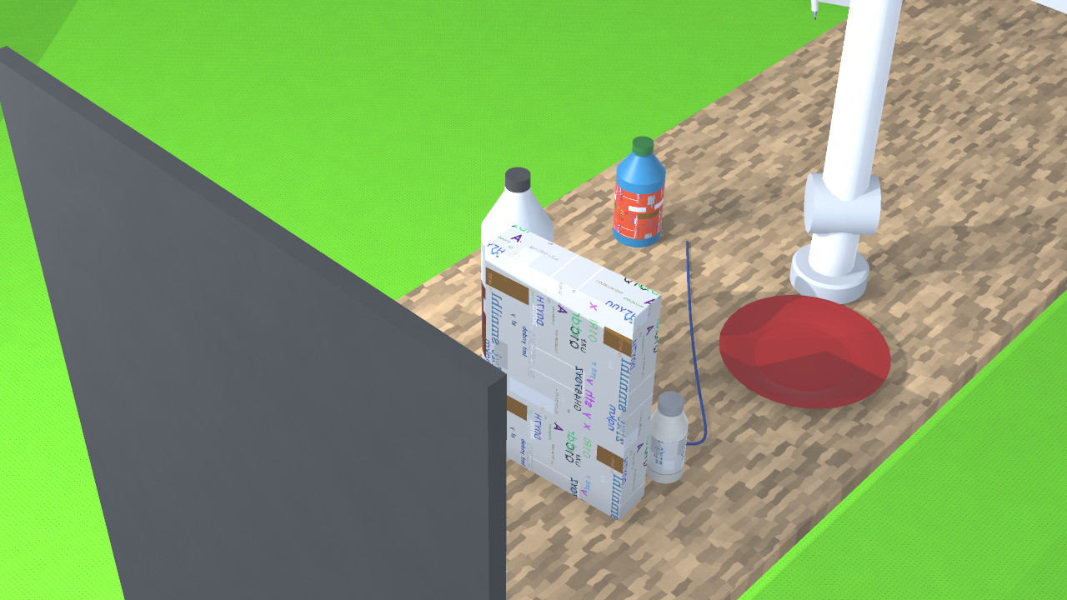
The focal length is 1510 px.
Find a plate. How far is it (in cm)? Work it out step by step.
Pixel: (804, 352)
Edge pixels: (719, 337), (889, 366)
Size in the image = √((889 − 719)² + (366 − 337)²) = 172 px
Real size ≈ 22.2 cm
Distance = focal length × real size / size in the image = 1510 × 22.2 / 172 = 194.9 cm
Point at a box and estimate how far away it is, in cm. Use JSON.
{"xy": [573, 367], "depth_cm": 167.1}
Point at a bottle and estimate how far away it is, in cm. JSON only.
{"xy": [667, 439], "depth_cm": 176.6}
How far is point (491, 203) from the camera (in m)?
3.767
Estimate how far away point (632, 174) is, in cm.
209.9
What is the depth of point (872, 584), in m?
2.852
